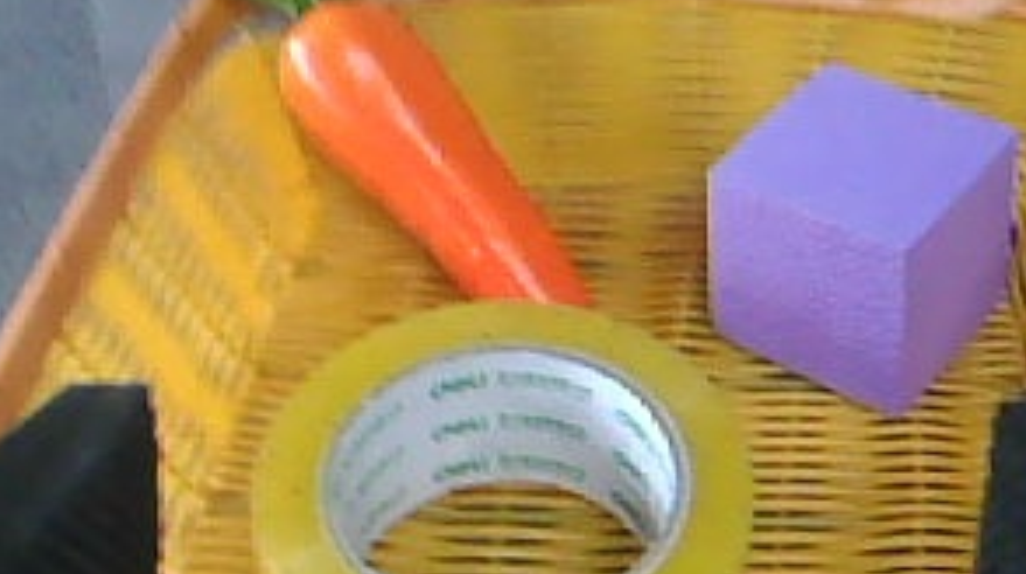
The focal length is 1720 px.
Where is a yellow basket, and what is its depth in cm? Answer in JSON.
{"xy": [215, 260], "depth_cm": 45.0}
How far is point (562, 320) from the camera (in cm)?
42.6
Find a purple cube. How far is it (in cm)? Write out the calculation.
Location: (859, 208)
Edges: (805, 374), (909, 91)
Size in pixels = √((909 − 805)² + (374 − 91)²) = 302 px
Actual size ≈ 8.2 cm
Distance from the camera = focal length × actual size / size in pixels = 1720 × 8.2 / 302 = 46.7 cm
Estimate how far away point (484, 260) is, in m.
0.481
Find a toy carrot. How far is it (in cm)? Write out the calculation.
Location: (379, 103)
Edges: (322, 152), (431, 52)
Size in pixels = √((431 − 322)² + (152 − 52)²) = 148 px
Actual size ≈ 4.2 cm
Distance from the camera = focal length × actual size / size in pixels = 1720 × 4.2 / 148 = 48.8 cm
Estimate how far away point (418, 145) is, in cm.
48.8
